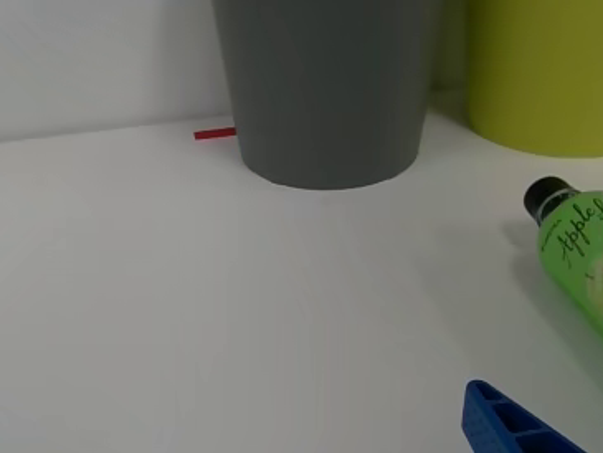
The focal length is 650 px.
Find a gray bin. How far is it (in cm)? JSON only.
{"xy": [329, 4], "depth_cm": 42.6}
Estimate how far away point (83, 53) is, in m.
0.62
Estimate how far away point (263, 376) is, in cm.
35.1
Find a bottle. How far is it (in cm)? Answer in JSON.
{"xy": [587, 245], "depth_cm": 34.6}
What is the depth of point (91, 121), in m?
0.66
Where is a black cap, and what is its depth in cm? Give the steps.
Position in the image: (541, 197)
Opposite edges: (528, 211), (563, 180)
Size in the image = sqrt((563 - 528)**2 + (211 - 180)**2) = 47 px
Physical size ~ 2.8 cm
Depth = focal length * physical size / size in the image = 650 * 2.8 / 47 = 38.7 cm
